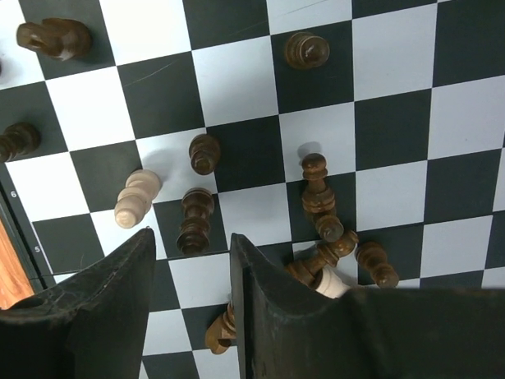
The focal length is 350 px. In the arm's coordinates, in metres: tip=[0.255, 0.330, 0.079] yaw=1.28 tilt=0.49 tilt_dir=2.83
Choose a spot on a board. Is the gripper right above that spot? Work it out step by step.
Board: at (424, 107)
Where the gripper would land: (191, 231)
Offset right in the picture ~ 0.111 m
Offset up in the picture ~ 0.047 m
Picture right, in the arm's axes = (cos(yaw), sin(yaw)) = (cos(1.28), sin(1.28)) = (0.287, 0.958)
Picture up, in the arm's axes = (-sin(yaw), cos(yaw)) = (-0.958, 0.287)
Move = offset right * picture right + offset up * picture up = 0.111 * (0.287, 0.958) + 0.047 * (-0.958, 0.287) = (-0.013, 0.120) m
Target = tip + move = (0.255, 0.330) + (-0.013, 0.120) = (0.242, 0.450) m
Length of the move = sqrt((-0.013)**2 + 0.120**2) = 0.121 m
Lined up (within 0.02 m)? 0.121 >= 0.02, so no
